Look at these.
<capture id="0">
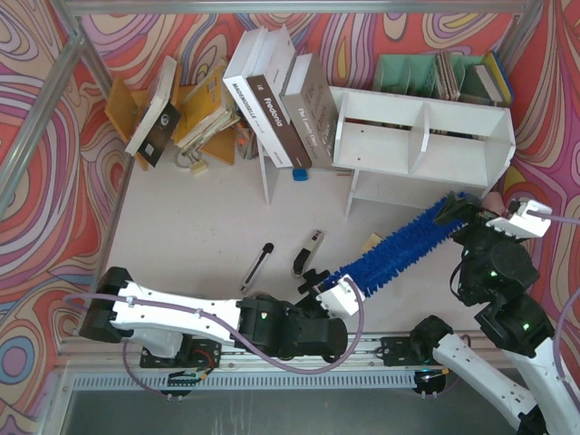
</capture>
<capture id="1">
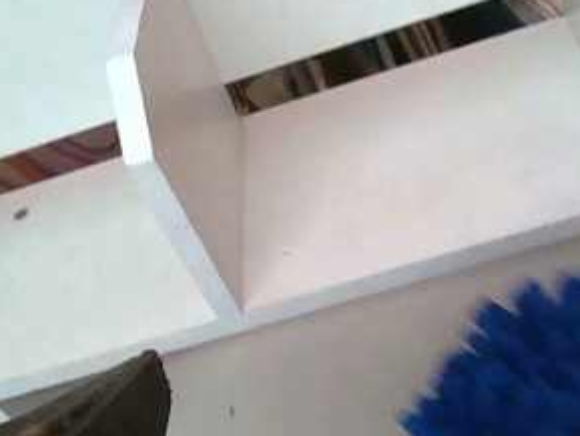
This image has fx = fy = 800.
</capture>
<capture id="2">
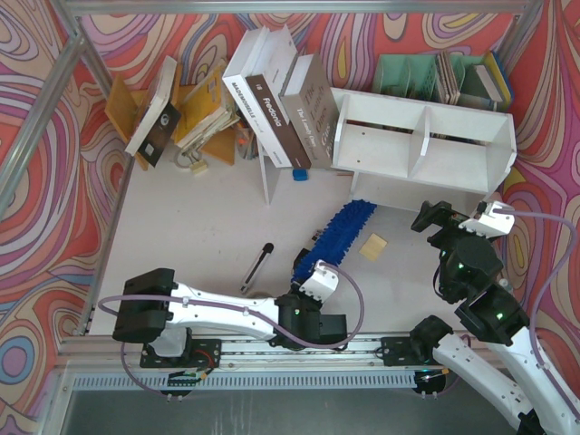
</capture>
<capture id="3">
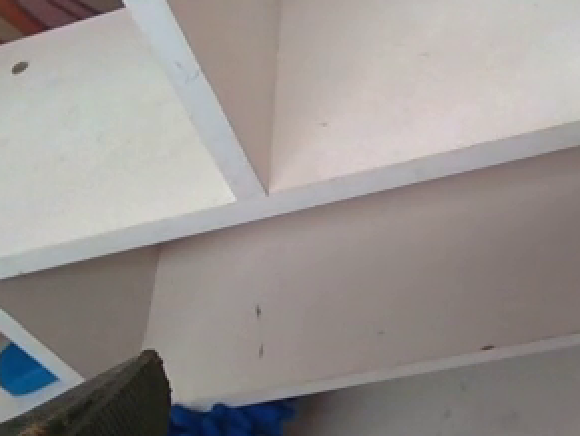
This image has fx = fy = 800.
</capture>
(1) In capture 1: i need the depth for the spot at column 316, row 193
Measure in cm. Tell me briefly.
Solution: Roughly 38 centimeters from the viewpoint.
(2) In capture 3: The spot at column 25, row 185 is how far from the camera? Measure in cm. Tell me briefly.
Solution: 34 centimeters, roughly.
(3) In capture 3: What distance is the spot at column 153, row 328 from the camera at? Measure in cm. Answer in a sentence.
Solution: It's about 44 centimeters away.
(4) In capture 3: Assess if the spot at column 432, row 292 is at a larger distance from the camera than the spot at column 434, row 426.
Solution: no
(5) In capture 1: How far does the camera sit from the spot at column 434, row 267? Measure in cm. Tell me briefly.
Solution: Estimated at 33 centimeters.
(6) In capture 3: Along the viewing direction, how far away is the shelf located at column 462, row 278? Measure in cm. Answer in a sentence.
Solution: The depth is 38 centimeters.
